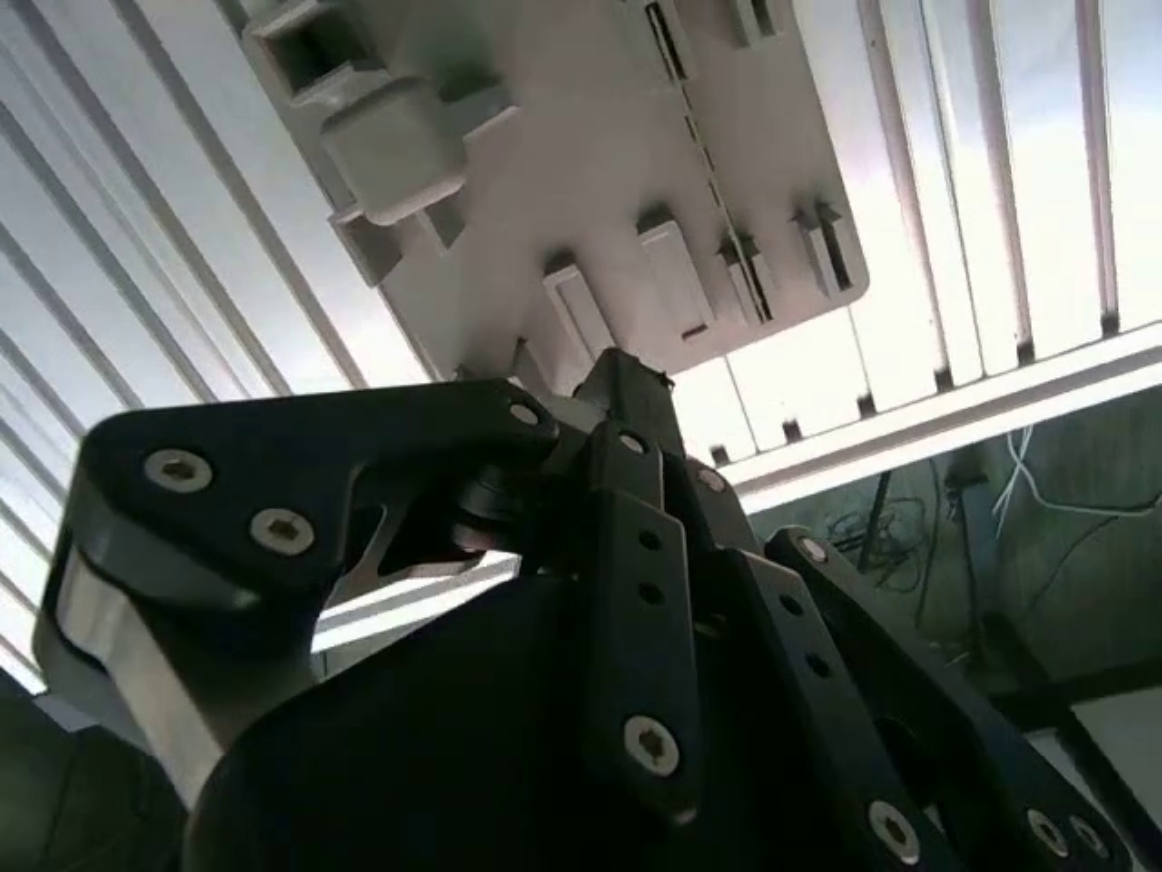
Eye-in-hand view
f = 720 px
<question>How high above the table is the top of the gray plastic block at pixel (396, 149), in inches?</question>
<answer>6 in</answer>
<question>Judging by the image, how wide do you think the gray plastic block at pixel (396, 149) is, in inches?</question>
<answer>1 in</answer>
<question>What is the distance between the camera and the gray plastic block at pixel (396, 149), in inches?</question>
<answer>7 in</answer>
